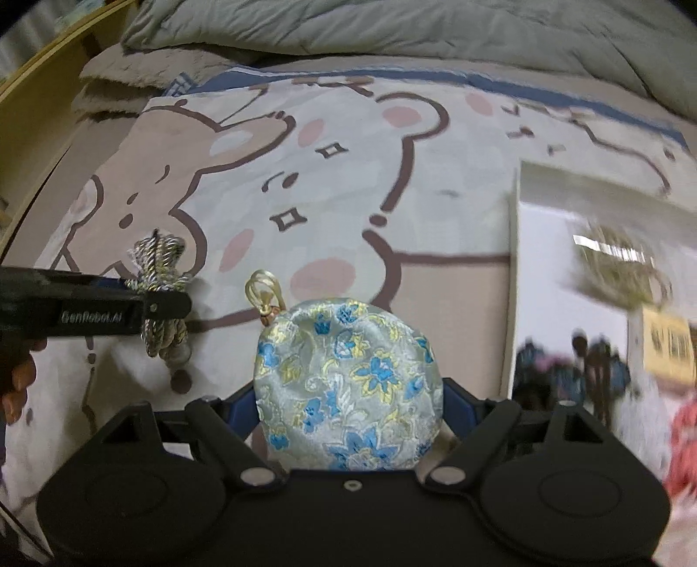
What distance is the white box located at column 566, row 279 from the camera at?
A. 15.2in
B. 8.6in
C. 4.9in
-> B
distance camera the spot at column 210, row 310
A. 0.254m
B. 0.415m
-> A
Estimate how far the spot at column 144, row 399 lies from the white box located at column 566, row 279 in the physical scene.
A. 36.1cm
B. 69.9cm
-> A
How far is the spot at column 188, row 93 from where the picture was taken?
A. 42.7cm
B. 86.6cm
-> A
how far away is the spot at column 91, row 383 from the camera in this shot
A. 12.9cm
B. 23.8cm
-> B
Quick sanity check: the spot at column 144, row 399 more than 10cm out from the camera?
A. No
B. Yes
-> B
